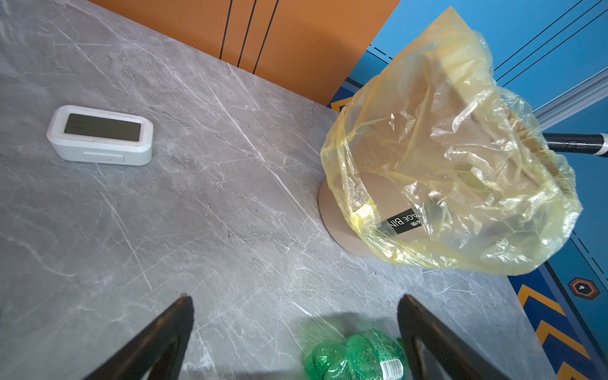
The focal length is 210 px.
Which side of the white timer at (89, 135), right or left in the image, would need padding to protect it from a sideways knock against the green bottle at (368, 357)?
right

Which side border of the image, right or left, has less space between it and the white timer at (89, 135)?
left

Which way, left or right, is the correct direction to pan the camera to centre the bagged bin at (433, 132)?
right

